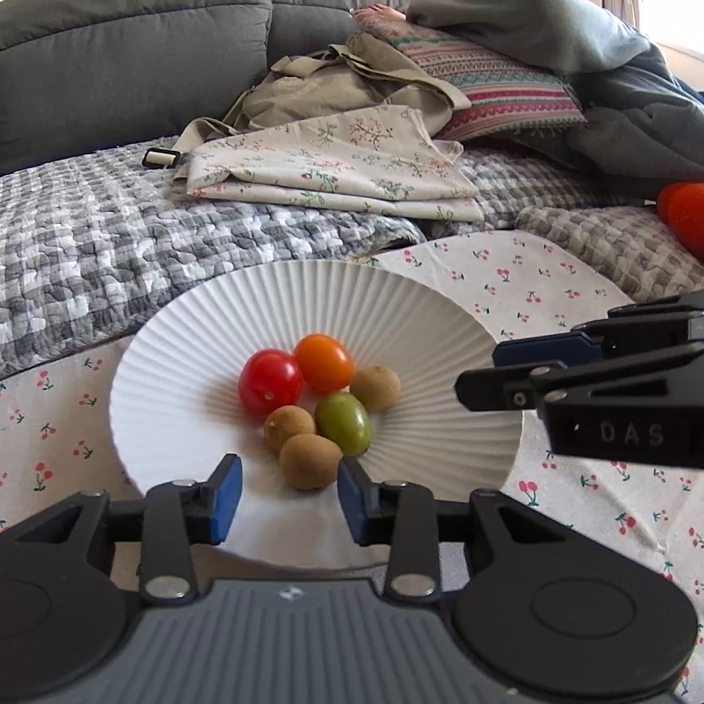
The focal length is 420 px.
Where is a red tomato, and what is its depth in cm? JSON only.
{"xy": [271, 382], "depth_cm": 21.2}
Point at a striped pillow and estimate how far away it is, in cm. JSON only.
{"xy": [492, 96], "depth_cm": 46.2}
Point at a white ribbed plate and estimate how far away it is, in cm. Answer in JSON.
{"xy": [184, 337], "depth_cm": 24.3}
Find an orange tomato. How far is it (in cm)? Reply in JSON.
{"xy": [324, 362], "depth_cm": 22.9}
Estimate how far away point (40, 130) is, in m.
0.54
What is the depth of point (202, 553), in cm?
17.4
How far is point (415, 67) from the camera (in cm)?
48.8
